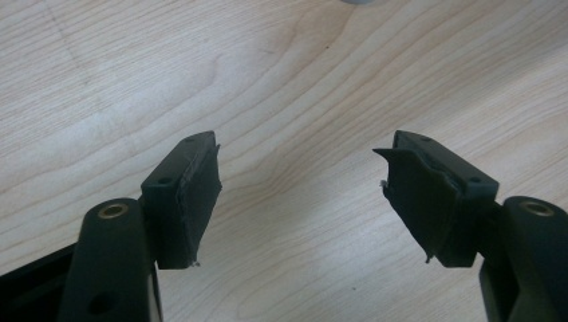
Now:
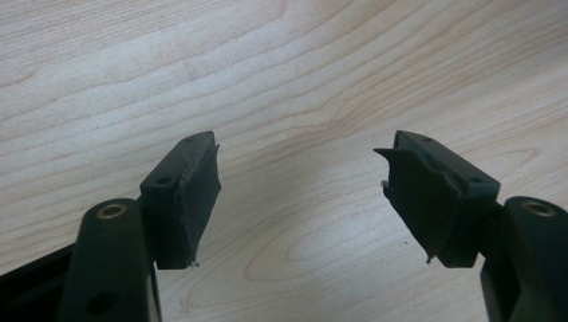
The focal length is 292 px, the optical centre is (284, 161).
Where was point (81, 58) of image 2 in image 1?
[26, 148]
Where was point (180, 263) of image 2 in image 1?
on the gripper
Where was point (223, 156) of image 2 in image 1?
hidden
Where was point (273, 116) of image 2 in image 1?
hidden
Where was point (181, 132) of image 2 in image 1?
hidden
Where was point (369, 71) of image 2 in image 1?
[302, 124]
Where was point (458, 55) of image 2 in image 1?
[390, 96]
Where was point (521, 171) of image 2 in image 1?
hidden
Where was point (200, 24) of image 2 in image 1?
[135, 101]
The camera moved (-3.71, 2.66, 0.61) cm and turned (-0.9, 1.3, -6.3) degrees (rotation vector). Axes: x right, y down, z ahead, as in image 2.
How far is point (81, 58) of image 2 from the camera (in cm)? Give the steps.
Same point in image 1: (26, 148)
Lens distortion: small
Corrected for the turn = (26, 148) rotated by (0.9, -1.3, 6.3) degrees = (17, 114)
Shift in x = 17 - 81 = -64 px
Pixels from centre = 17 - 284 = -267 px
Depth = (focal length * move right - pixels from centre * move ahead) / shift = (292 * (-3.71) - (-267) * 0.61) / (-64) = (-1083.32 - (-162.87)) / (-64) = -920.45 / (-64) = 14.4 cm
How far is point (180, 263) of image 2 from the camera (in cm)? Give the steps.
Same point in image 1: it moves with the camera, so can't triangulate
Depth ≈ 8.0 cm
